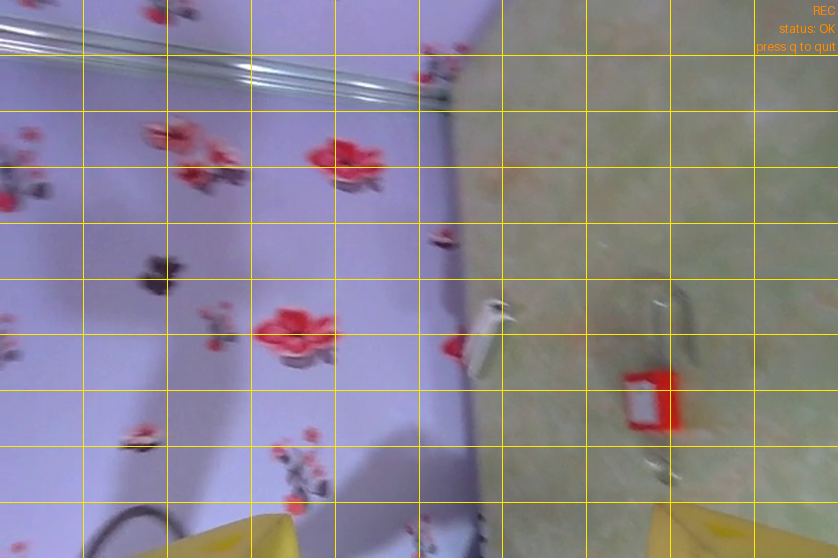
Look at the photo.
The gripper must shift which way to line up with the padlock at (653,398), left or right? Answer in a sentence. Horizontally, the padlock at (653,398) is offset from the gripper to the right.
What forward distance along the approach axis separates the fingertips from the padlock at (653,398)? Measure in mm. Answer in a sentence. The axial distance from the jaws to the padlock at (653,398) is 282 mm.
